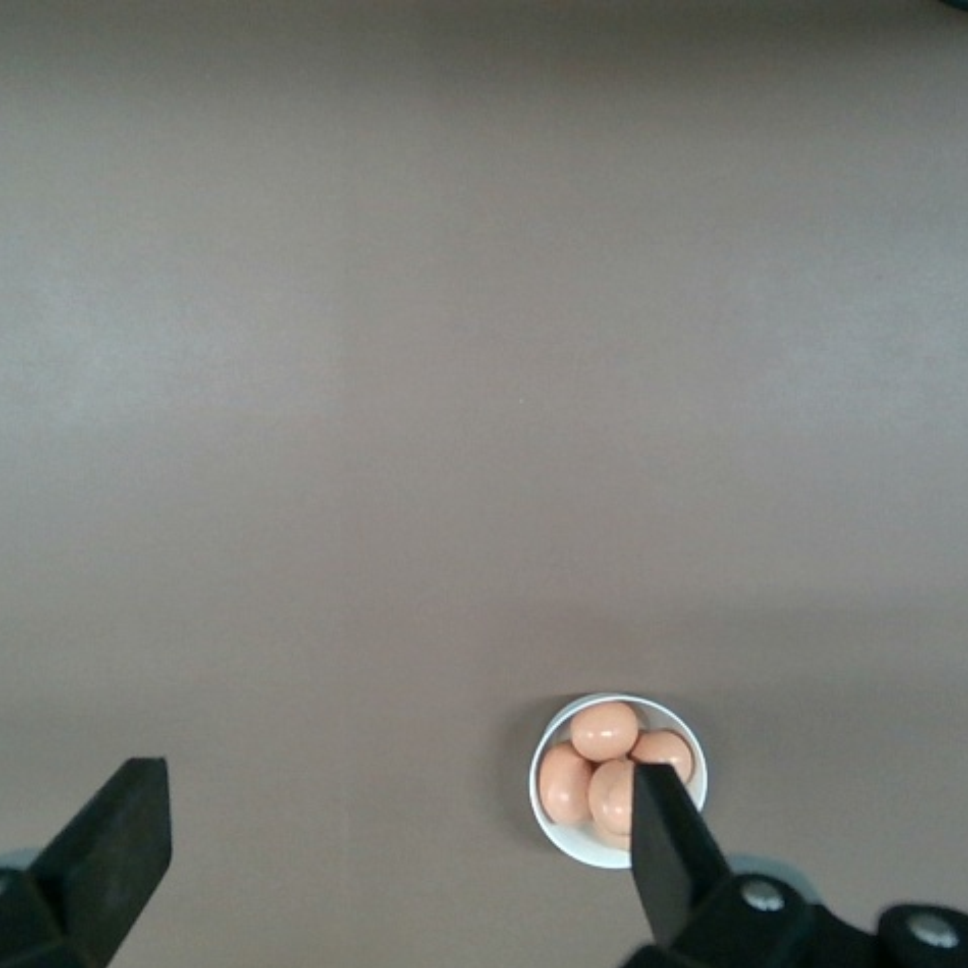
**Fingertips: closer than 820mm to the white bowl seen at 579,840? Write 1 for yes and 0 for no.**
1

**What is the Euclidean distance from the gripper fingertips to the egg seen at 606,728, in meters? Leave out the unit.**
0.383

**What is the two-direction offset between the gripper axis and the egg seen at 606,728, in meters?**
0.111 right / 0.136 down

